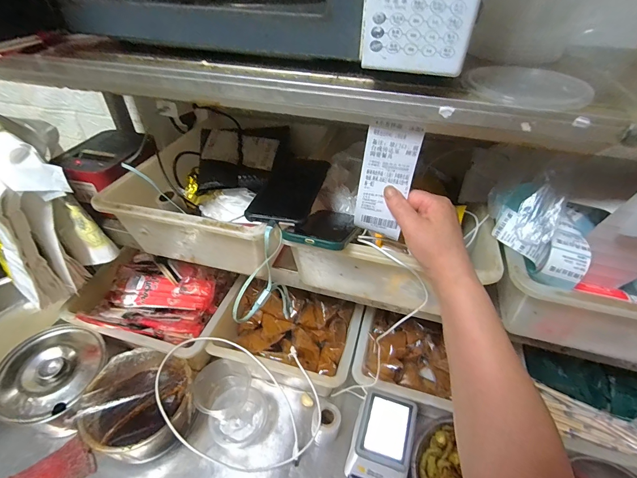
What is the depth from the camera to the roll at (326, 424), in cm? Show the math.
Opposite edges: (323, 400), (323, 446)
True span parallel to the image plane: about 8.2 cm
Span in the image = 446 - 400 = 46 px
Focal length: about 330 px
Distance = focal length * true span / span in the image = 330 * 8.2 / 46 = 58.8 cm
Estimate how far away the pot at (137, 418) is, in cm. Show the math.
Opposite edges: (77, 421), (190, 421)
True span parallel to the image plane: about 20.1 cm
Span in the image = 190 - 77 = 113 px
Distance = focal length * true span / span in the image = 330 * 20.1 / 113 = 58.7 cm
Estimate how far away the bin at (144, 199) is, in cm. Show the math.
Opposite edges: (99, 211), (225, 118)
True span parallel to the image plane: about 28.2 cm
Span in the image = sqrt((225 - 99)^2 + (211 - 118)^2) = 157 px
Distance = focal length * true span / span in the image = 330 * 28.2 / 157 = 59.3 cm
